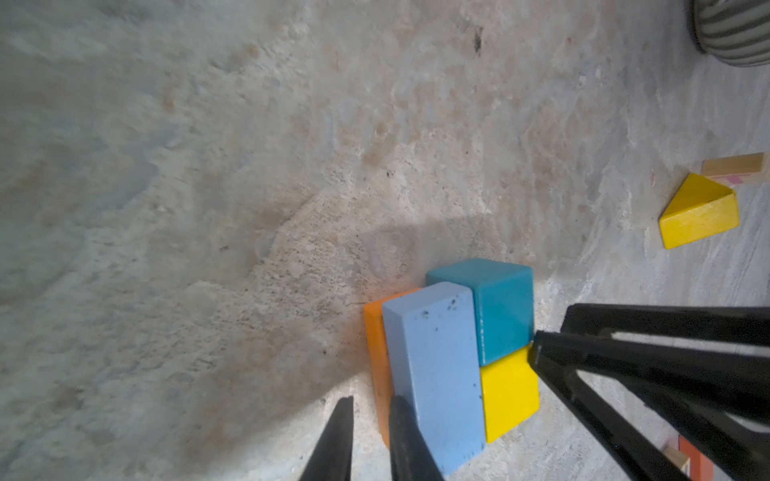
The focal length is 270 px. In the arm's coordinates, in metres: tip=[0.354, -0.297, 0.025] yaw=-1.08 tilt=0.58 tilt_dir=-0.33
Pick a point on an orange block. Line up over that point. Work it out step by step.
Orange block: at (383, 386)
Where the gripper would land: (351, 387)
Gap right in the picture ≈ 0.008 m
Gap up in the picture ≈ 0.004 m
Picture right, in the arm's axes = (cos(yaw), sin(yaw)) = (cos(-1.08), sin(-1.08)) = (0.471, -0.882)
Picture up, in the arm's axes = (-sin(yaw), cos(yaw)) = (0.882, 0.471)
Move = gap right × picture right + gap up × picture up = 0.008 × (0.471, -0.882) + 0.004 × (0.882, 0.471) = (0.007, -0.005) m
Goal = tip + move = (0.354, -0.297) + (0.007, -0.005) = (0.361, -0.302) m
Length of the move = √(0.007² + (-0.005)²) = 0.009 m
Lined up to begin with (within 0.02 m)? 0.009 < 0.02, so yes
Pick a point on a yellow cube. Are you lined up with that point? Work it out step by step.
Yellow cube: at (509, 378)
Where the gripper would land: (351, 387)
Gap right in the picture ≈ 0.053 m
Gap up in the picture ≈ 0.006 m
Picture right, in the arm's axes = (cos(yaw), sin(yaw)) = (cos(-1.08), sin(-1.08)) = (0.471, -0.882)
Picture up, in the arm's axes = (-sin(yaw), cos(yaw)) = (0.882, 0.471)
Move = gap right × picture right + gap up × picture up = 0.053 × (0.471, -0.882) + 0.006 × (0.882, 0.471) = (0.030, -0.044) m
Goal = tip + move = (0.354, -0.297) + (0.030, -0.044) = (0.384, -0.341) m
Length of the move = √(0.030² + (-0.044)²) = 0.053 m
Lined up (within 0.02 m)? 0.053 ≥ 0.02, so no
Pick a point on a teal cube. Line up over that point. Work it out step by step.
Teal cube: at (498, 283)
Where the gripper would land: (351, 387)
Gap right in the picture ≈ 0.044 m
Gap up in the picture ≈ 0.041 m
Picture right, in the arm's axes = (cos(yaw), sin(yaw)) = (cos(-1.08), sin(-1.08)) = (0.471, -0.882)
Picture up, in the arm's axes = (-sin(yaw), cos(yaw)) = (0.882, 0.471)
Move = gap right × picture right + gap up × picture up = 0.044 × (0.471, -0.882) + 0.041 × (0.882, 0.471) = (0.057, -0.019) m
Goal = tip + move = (0.354, -0.297) + (0.057, -0.019) = (0.411, -0.316) m
Length of the move = √(0.057² + (-0.019)²) = 0.060 m
Lined up to begin with (within 0.02 m)? 0.060 ≥ 0.02, so no
